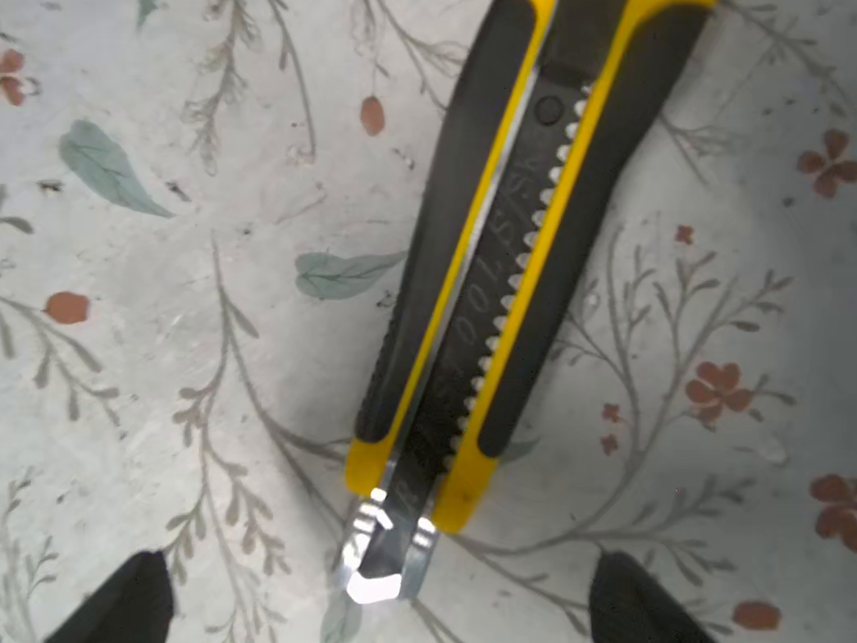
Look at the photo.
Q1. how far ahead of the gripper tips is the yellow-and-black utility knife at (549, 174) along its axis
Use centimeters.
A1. roughly 4.1cm

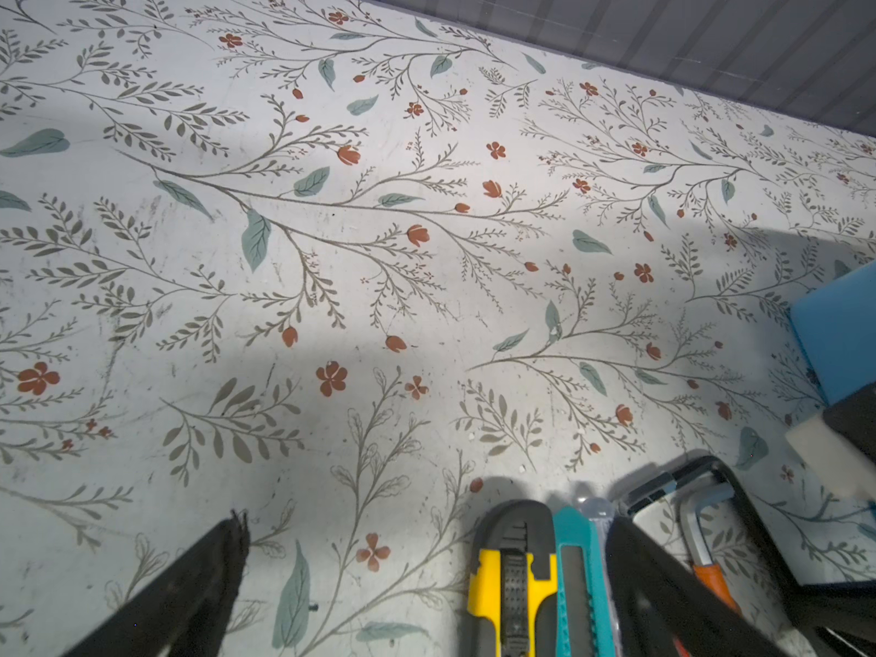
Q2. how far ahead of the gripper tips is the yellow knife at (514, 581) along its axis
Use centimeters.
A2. roughly 3.6cm

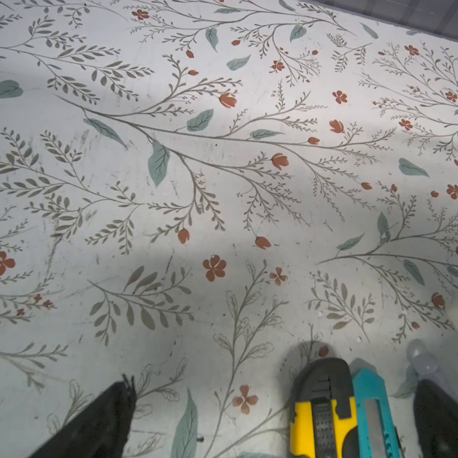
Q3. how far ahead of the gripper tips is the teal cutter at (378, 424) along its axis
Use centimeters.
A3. roughly 4.8cm

